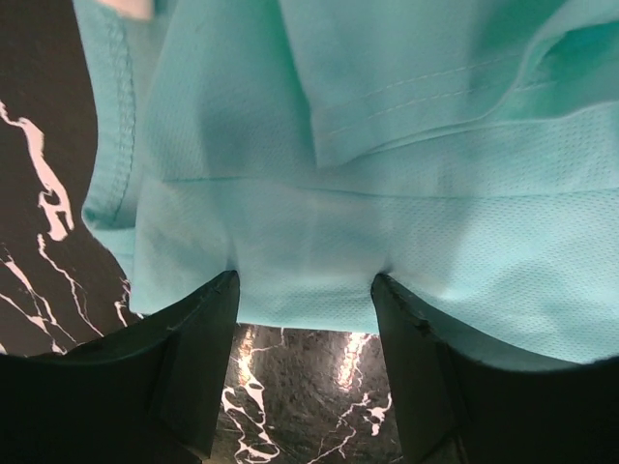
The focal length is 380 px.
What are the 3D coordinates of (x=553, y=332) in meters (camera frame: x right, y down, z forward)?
(0.094, 0.037, 0.144)

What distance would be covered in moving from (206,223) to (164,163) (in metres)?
0.026

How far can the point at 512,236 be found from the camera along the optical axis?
0.125m

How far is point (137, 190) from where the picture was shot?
0.138 meters

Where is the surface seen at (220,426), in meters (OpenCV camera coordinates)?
(-0.054, 0.115, 0.224)

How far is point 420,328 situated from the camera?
93 millimetres

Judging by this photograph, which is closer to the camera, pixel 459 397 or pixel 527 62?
pixel 459 397

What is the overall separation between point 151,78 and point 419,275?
0.367 ft

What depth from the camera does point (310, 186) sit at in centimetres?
12.9

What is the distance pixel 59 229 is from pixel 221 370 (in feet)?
0.310

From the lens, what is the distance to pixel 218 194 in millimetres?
134

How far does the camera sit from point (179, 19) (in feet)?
0.348

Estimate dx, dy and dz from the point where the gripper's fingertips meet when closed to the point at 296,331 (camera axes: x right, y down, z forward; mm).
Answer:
(-5, 24, 23)

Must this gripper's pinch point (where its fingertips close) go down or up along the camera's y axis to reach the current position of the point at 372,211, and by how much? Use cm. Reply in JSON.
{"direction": "up", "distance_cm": 2.8}

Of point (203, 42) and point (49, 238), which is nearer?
point (203, 42)

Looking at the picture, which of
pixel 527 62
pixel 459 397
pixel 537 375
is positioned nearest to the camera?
pixel 537 375

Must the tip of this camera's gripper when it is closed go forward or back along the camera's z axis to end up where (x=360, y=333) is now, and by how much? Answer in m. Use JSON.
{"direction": "forward", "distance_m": 0.020}

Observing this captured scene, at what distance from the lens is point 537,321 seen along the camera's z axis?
142 millimetres

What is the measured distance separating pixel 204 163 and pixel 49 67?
58 mm

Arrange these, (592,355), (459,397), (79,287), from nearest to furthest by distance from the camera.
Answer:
(459,397) < (592,355) < (79,287)

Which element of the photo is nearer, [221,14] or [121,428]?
[121,428]

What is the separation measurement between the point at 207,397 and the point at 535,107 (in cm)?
12.6

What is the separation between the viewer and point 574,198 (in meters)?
0.116

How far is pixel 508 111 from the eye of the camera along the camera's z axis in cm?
10.9

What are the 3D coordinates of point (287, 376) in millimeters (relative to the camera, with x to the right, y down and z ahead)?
(-12, 72, 191)

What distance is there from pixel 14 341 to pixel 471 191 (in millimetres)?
238

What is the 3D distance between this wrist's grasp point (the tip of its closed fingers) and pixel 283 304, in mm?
14
